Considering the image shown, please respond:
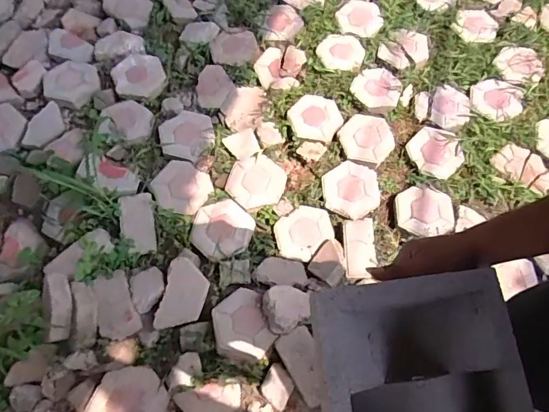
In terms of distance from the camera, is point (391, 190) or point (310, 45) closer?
point (391, 190)

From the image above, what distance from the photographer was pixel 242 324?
4.187 ft

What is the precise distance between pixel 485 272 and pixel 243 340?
0.951 metres

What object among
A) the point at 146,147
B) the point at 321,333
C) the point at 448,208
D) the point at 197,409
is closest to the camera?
the point at 321,333

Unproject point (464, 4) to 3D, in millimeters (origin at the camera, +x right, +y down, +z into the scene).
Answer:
(888, -941, 1780)

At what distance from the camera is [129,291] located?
4.563 feet

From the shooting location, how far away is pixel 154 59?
1.746m

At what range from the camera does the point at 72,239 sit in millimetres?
1434

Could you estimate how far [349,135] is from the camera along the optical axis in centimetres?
154.8

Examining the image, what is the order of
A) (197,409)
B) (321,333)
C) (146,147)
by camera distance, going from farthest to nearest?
1. (146,147)
2. (197,409)
3. (321,333)

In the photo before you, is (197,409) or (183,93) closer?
(197,409)

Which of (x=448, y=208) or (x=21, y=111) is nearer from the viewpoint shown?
(x=448, y=208)

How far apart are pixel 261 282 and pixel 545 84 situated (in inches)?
54.86

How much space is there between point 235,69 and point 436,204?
0.961 m

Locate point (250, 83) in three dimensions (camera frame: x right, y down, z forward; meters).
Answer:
(-0.090, -0.500, 1.672)

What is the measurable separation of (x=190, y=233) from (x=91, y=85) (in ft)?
2.586

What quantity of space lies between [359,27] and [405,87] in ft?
1.178

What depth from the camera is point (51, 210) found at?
58.59 inches

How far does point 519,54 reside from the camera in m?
1.641

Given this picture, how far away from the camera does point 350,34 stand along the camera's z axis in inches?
68.32

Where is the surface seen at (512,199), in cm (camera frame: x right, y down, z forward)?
(86.9, -2.4, 139.9)

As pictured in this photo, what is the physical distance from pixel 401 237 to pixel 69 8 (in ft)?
5.667

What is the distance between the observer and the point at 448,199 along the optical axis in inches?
55.59
